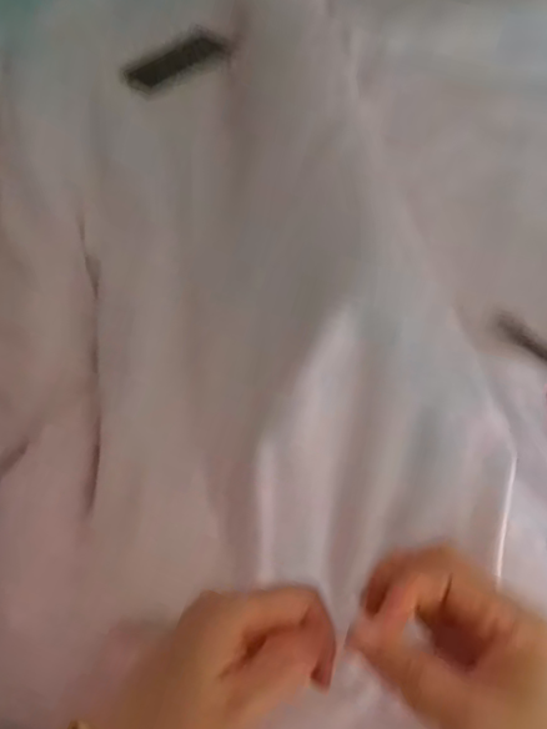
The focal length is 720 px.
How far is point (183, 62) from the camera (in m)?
0.942
